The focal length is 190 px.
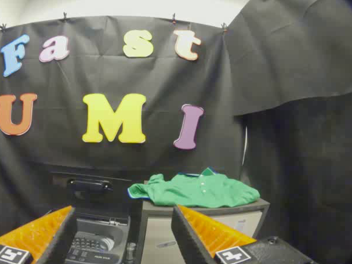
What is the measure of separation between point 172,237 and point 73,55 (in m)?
1.187

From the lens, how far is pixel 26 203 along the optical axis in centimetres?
85.4

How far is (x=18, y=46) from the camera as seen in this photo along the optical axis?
32.41 inches

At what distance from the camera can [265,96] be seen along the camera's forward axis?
33.31 inches

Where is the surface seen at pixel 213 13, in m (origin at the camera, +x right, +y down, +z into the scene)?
(0.390, -1.094, 1.203)

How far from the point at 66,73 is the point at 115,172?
2.495 feet

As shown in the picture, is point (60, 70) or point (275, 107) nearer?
point (275, 107)

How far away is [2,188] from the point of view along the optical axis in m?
0.795

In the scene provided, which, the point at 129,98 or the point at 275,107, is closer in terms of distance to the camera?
the point at 275,107

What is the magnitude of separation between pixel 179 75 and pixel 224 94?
0.318m

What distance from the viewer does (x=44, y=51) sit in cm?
88.0

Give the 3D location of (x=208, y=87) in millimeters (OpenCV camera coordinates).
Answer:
(220, -314, 1146)

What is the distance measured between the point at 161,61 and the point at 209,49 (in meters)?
0.382

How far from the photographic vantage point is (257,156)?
1000 millimetres

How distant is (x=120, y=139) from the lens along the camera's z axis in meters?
1.012

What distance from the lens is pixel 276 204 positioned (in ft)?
2.506

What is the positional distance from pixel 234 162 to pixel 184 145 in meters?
0.350

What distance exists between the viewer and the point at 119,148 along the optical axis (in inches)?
39.96

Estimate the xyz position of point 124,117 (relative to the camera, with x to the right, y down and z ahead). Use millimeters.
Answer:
(-286, -94, 1016)

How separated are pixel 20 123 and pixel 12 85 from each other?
32.3 cm

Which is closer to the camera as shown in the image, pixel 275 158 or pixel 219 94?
pixel 275 158
